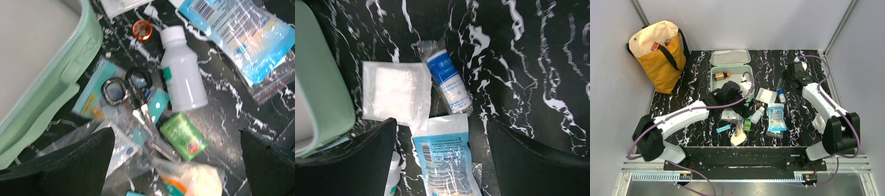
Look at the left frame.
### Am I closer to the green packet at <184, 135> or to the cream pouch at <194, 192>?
The green packet, it's closer.

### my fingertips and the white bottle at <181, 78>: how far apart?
Looks like 0.113 m.

